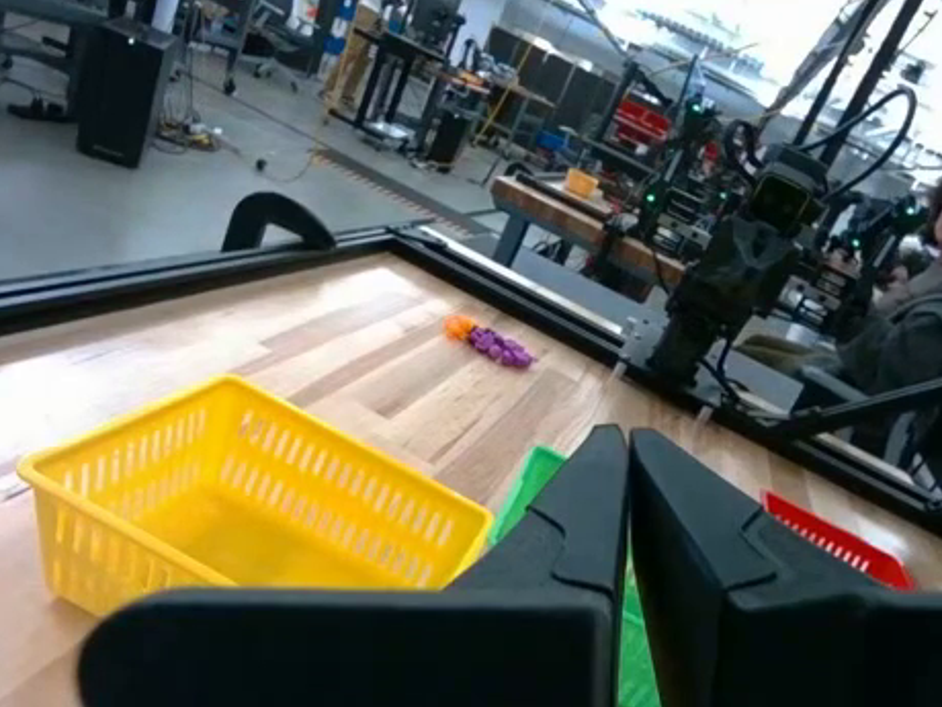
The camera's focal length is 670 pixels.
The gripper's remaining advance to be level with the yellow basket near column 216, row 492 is 183 mm.
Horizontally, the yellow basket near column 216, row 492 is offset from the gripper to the left.
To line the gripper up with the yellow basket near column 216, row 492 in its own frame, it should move 187 mm to the left and 124 mm down.
